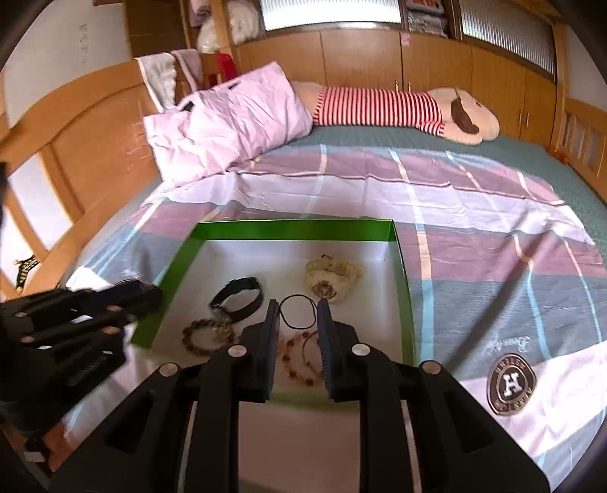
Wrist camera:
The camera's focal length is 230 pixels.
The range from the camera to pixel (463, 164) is 53 cm.
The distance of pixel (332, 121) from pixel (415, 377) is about 98 cm.
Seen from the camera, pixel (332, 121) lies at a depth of 86 cm.
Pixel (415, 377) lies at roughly 7 cm from the camera.
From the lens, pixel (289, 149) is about 70 cm away.
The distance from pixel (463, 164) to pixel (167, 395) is 76 cm.
